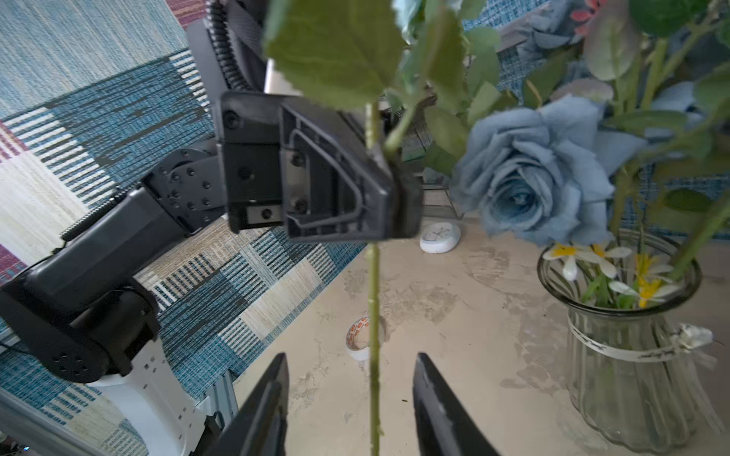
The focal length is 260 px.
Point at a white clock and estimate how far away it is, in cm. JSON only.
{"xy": [439, 236], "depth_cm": 69.0}
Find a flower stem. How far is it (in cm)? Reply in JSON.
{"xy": [662, 43], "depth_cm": 13.0}
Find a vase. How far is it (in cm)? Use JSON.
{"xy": [635, 401], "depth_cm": 24.6}
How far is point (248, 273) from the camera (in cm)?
77.1
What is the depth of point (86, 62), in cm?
54.5
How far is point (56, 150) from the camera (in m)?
0.53
